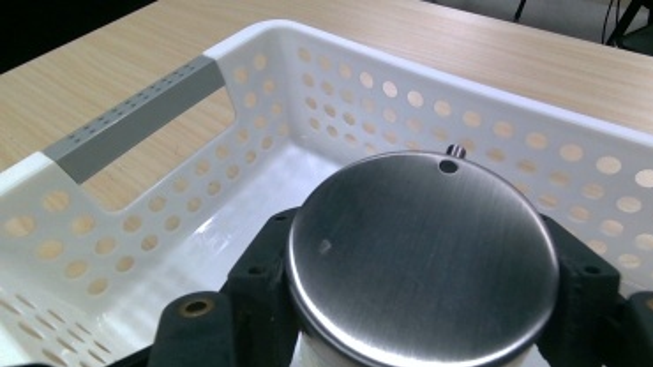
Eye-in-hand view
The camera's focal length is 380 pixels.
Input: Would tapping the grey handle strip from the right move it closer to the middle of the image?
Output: no
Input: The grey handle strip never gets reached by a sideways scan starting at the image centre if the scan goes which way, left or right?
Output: right
